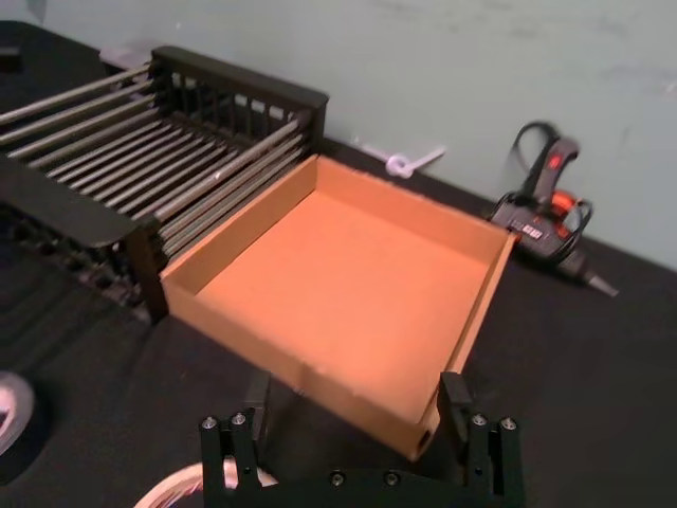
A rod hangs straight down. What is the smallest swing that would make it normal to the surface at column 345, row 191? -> 87°.
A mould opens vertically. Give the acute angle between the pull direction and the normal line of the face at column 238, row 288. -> 1°.
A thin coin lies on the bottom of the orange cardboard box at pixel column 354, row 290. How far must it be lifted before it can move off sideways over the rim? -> 37 mm.
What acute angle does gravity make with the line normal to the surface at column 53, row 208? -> 2°.
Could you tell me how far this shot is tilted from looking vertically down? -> 47°.
